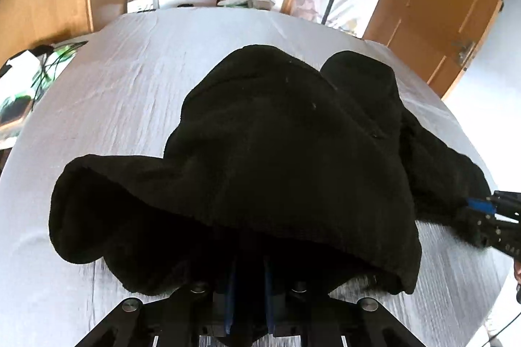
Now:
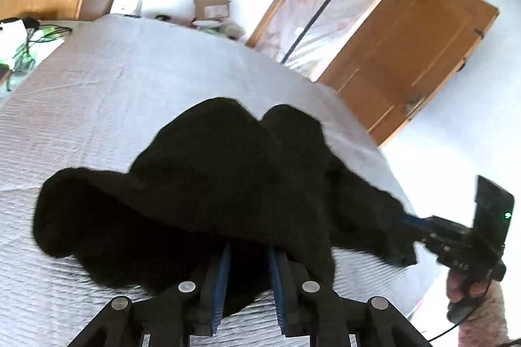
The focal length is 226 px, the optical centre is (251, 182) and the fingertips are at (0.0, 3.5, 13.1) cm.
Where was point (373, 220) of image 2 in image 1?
[456, 188]
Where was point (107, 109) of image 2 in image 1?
[130, 116]
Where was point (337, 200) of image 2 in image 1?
[410, 165]
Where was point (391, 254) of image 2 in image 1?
[474, 232]
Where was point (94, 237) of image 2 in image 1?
[119, 237]
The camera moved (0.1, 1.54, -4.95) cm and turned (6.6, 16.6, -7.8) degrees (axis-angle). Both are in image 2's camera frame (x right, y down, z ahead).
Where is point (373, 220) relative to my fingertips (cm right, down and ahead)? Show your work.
Match in image 1: (456, 188)
Lens distortion: too large to triangulate
Depth ≈ 25.7 cm
Right of the camera ≈ 15.5 cm
Down from the camera ≈ 4.8 cm
Offset = (right, down, depth) - fingertips = (15.5, 4.8, 25.7) - (0.0, 3.5, 13.1) = (15.5, 1.3, 12.6) cm
If I closed now, would that point be between the fingertips? no
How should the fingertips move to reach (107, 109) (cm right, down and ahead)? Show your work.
Match in image 1: (130, 116)
Lens distortion: too large to triangulate
Depth ≈ 20.1 cm
Right of the camera ≈ -15.8 cm
Down from the camera ≈ -8.0 cm
Offset = (right, down, depth) - fingertips = (-15.8, -8.0, 20.1) - (0.0, 3.5, 13.1) = (-15.8, -11.5, 7.0) cm
If I closed now, would that point be between the fingertips? no
